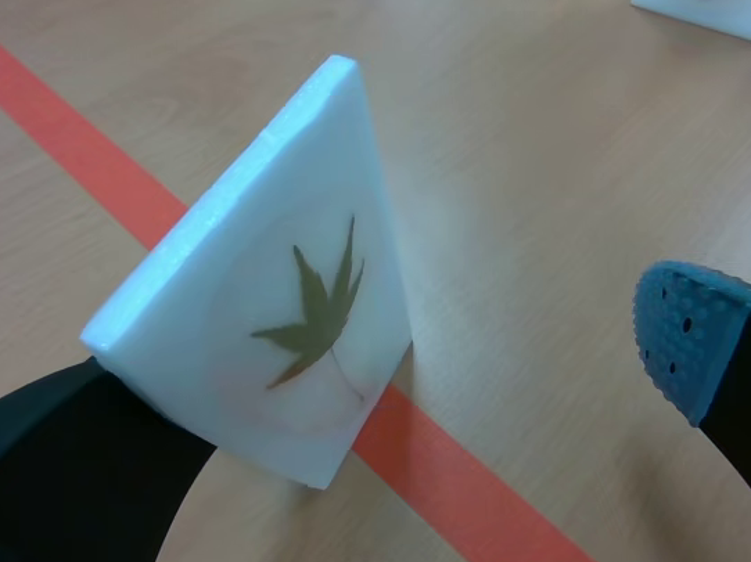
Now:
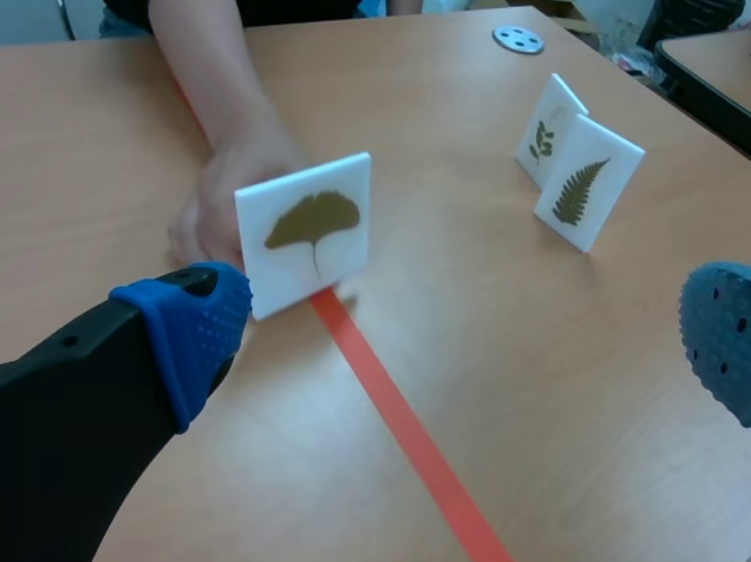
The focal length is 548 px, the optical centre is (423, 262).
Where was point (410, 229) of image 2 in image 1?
[416, 108]
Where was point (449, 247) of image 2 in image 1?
[508, 117]
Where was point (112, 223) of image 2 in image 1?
out of view
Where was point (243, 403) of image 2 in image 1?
out of view
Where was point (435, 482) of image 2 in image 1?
out of view
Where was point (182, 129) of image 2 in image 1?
out of view
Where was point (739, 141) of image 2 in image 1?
out of view
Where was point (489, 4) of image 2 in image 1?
out of view
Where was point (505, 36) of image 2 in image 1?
out of view
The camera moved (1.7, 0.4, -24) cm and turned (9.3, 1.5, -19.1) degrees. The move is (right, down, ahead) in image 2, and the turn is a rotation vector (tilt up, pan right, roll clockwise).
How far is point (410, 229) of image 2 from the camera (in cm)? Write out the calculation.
Same point in image 1: (416, 108)
Lens distortion: small
Without the rotation = (416, 108) rotated by (-9.3, -1.5, 19.1) degrees = (437, 203)
Shift in x = 437 − 410 = 27 px
Pixels from centre = 437 − 423 = 14 px
Depth = (focal length × move right − pixels from centre × move ahead) / shift = (548 × 1.7 − 14 × (-24)) / 27 = (931.6 − (-336)) / 27 = 1267.6 / 27 = 46.9 cm
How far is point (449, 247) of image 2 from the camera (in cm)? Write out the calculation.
Same point in image 1: (508, 117)
Lens distortion: small
Without the rotation = (508, 117) rotated by (-9.3, -1.5, 19.1) degrees = (519, 240)
Shift in x = 519 − 449 = 70 px
Pixels from centre = 519 − 423 = 96 px
Depth = (focal length × move right − pixels from centre × move ahead) / shift = (548 × 1.7 − 96 × (-24)) / 70 = (931.6 − (-2304)) / 70 = 3235.6 / 70 = 46.2 cm
